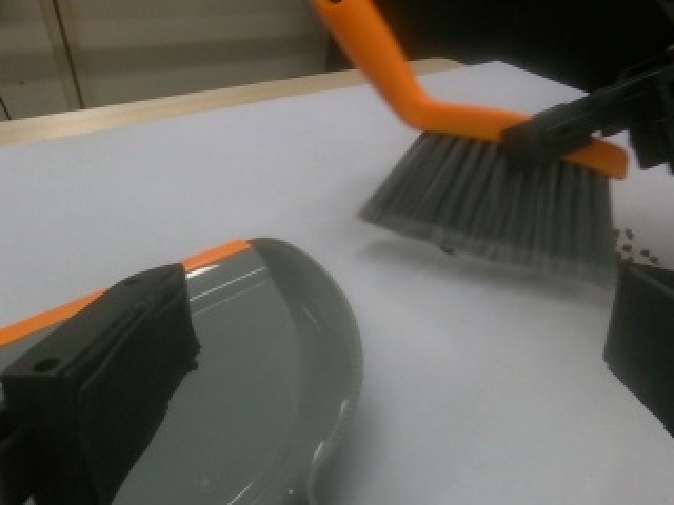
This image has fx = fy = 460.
<question>depth of the surface at (319, 360)
In m, please.</question>
<answer>Approx. 0.208 metres.</answer>
<question>The surface at (662, 234) and the surface at (609, 249): which of them is farther from the lens?</question>
<answer>The surface at (662, 234).</answer>
<question>Tell me how far into the scene the surface at (213, 213) sits, measured from the camera. In m, please.</question>
<answer>Approx. 0.294 metres.</answer>
<question>Which object, the surface at (609, 43) or the surface at (62, 272), has more distance to the camera?</question>
<answer>The surface at (609, 43).</answer>
<question>Depth estimate for the surface at (357, 346), please. In m, please.</question>
<answer>Approx. 0.193 metres.</answer>
